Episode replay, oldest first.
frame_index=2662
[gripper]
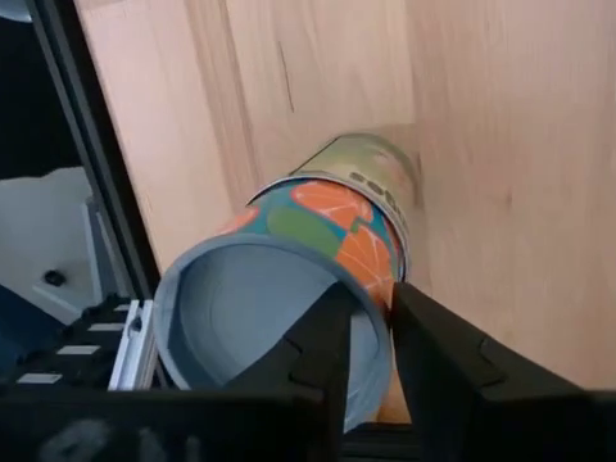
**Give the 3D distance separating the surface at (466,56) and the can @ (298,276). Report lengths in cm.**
15.9

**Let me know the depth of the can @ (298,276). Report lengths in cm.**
10.4

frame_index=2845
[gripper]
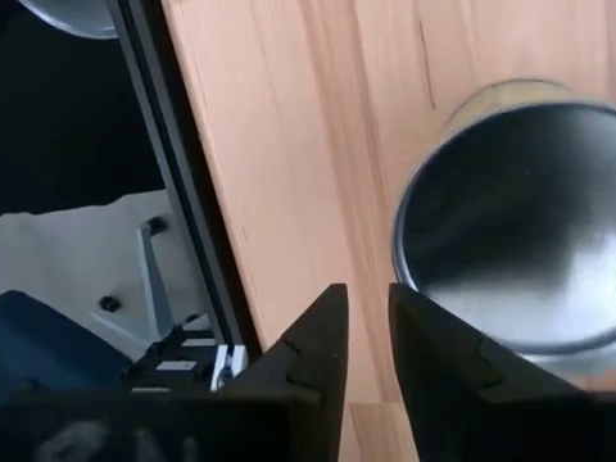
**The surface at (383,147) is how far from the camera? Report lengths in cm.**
19.2

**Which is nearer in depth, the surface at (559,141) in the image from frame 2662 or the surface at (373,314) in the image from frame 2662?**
surface at (373,314) in the image from frame 2662

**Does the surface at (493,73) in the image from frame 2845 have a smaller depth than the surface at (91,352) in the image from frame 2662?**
Yes

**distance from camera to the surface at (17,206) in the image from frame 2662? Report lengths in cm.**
150.5

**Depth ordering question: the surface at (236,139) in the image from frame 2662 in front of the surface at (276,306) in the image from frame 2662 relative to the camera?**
No

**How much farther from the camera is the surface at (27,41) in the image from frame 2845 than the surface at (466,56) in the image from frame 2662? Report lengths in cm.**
14.9

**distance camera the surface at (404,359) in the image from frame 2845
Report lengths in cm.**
8.9

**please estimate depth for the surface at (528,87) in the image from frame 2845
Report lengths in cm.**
15.9

